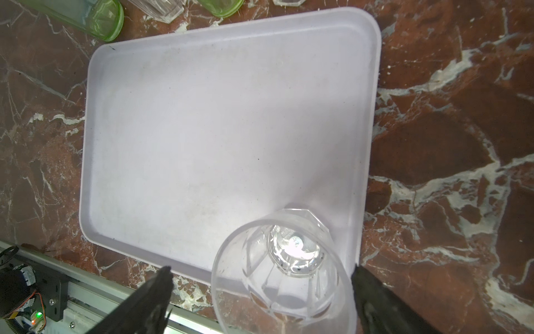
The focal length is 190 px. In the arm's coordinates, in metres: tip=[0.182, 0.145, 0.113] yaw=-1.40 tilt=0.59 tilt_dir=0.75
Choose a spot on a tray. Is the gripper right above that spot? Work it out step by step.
Tray: at (229, 115)
Going straight down, the gripper lands at: (294, 226)
Error right in the image ≈ -0.077 m
Error up in the image ≈ 0.110 m
Image right, in the arm's axes = (cos(yaw), sin(yaw)) = (cos(-1.40), sin(-1.40)) = (0.170, -0.985)
Image up, in the arm's axes = (-sin(yaw), cos(yaw)) = (0.985, 0.170)
Move = error right * image right + error up * image up = -0.077 * (0.170, -0.985) + 0.110 * (0.985, 0.170) = (0.095, 0.095) m
New position = tip + move = (0.182, 0.145) + (0.095, 0.095) = (0.277, 0.240) m
Distance to move = sqrt(0.095^2 + 0.095^2) = 0.134 m
Lined up (within 0.02 m)? 0.134 >= 0.02, so no
